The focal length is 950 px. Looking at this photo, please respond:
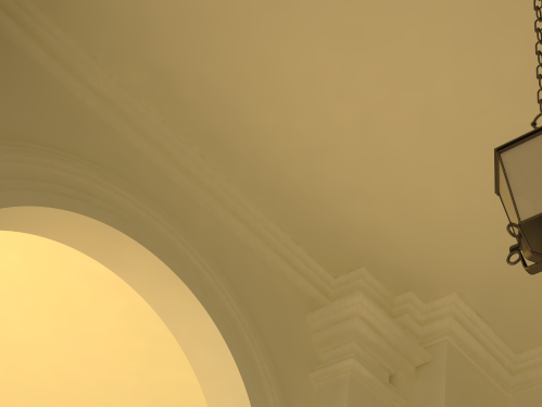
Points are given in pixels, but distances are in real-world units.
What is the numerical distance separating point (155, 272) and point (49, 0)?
1797 millimetres

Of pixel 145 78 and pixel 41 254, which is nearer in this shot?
pixel 145 78

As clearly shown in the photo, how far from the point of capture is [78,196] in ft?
19.8

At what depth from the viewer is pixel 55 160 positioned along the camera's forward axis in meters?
6.00

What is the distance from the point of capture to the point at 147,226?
6.42 metres

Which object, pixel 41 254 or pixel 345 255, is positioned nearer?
pixel 345 255

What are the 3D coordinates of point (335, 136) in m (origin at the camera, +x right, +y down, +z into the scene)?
(0.45, -0.45, 6.72)

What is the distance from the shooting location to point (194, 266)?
6.63 metres

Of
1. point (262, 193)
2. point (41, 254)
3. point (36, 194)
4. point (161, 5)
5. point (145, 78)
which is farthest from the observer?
point (41, 254)

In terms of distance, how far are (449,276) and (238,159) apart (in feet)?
6.40

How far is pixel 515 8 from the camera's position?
5812 mm

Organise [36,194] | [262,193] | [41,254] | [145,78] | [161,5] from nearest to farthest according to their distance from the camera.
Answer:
1. [36,194]
2. [161,5]
3. [145,78]
4. [262,193]
5. [41,254]

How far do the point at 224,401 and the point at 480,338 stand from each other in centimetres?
248

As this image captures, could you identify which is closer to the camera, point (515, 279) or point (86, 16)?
point (86, 16)

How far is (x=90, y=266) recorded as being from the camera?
827 cm

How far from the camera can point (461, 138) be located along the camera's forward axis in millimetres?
6557

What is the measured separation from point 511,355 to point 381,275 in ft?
4.76

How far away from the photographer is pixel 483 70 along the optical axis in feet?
20.2

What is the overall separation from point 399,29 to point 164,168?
1.92 metres

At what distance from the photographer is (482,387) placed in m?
7.85

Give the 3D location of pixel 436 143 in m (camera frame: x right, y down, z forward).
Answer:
(1.14, -0.41, 6.62)

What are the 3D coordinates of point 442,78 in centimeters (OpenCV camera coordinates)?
(111, -79, 624)

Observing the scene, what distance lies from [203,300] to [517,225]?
309cm
